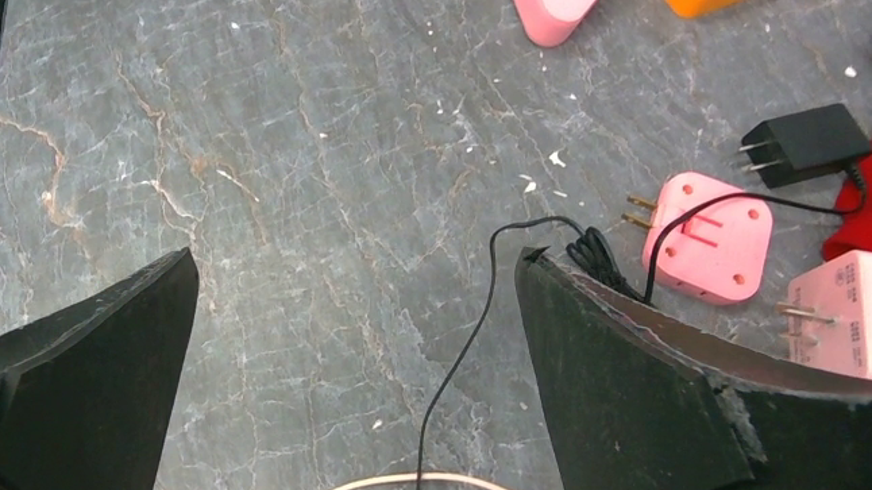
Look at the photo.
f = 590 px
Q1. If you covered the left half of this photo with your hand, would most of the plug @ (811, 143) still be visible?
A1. yes

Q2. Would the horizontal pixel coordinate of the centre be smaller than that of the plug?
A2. yes

